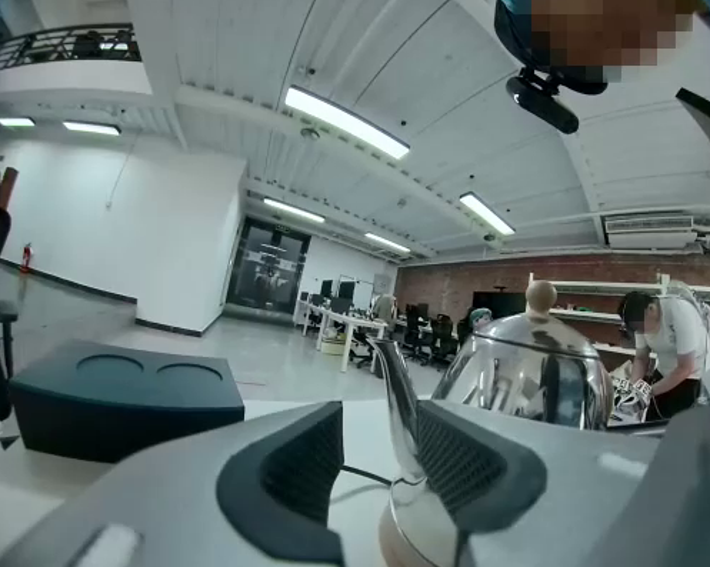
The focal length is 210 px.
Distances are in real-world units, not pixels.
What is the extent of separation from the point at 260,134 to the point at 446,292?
182.93 inches

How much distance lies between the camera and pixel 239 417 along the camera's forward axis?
0.20 m

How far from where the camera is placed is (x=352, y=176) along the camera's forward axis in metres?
3.15

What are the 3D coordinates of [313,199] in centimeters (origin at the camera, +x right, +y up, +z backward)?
(-84.7, 169.7, -422.6)

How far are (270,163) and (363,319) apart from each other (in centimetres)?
286.0

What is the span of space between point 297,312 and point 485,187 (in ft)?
14.21

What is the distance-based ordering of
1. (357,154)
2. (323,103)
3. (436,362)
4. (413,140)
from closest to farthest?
(323,103), (413,140), (357,154), (436,362)

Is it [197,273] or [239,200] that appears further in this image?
[239,200]

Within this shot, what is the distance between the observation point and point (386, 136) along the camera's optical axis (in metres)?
1.69

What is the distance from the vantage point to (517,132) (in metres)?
1.50

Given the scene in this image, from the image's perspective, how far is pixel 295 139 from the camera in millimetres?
2282

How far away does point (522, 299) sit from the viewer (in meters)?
3.11

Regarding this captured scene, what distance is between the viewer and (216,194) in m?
2.88

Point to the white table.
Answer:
[262,409]

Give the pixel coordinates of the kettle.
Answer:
(546, 383)

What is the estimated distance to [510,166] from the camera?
1954 mm

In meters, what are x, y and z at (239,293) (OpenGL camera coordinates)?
(-2.567, -0.200, -4.558)

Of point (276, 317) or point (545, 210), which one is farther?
point (276, 317)

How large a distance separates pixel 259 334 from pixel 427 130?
394.6 cm

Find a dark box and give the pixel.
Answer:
(119,392)
